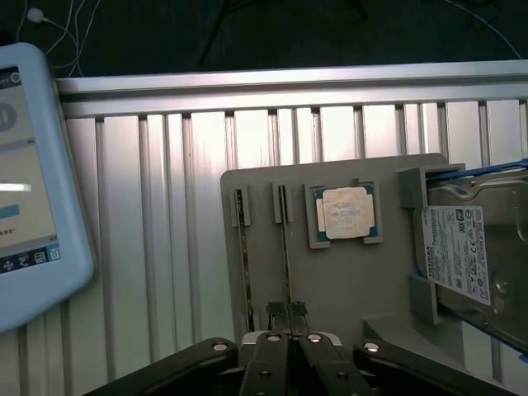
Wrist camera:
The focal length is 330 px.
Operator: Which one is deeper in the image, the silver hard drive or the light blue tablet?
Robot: The light blue tablet.
